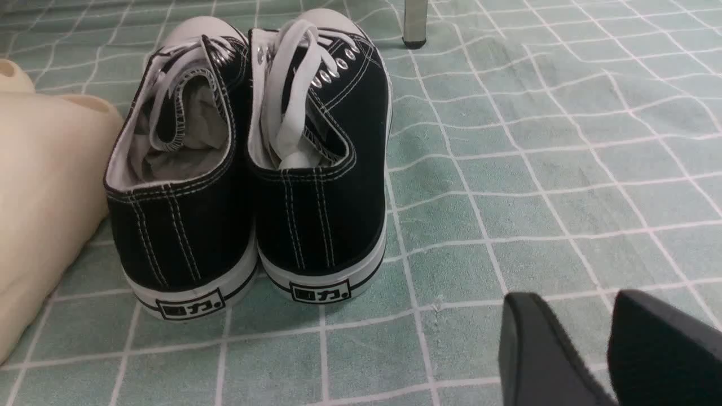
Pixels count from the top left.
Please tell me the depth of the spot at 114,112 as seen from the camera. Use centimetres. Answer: Approximately 37.1 cm.
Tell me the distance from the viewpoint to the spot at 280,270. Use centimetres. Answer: Approximately 25.2 cm.
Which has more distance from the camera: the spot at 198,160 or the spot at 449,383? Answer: The spot at 198,160.
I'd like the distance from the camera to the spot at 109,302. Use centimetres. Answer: Approximately 27.2 cm.
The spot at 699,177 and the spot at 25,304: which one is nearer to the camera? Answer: The spot at 25,304.
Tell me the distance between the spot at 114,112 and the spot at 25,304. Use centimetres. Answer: Approximately 16.3 cm.
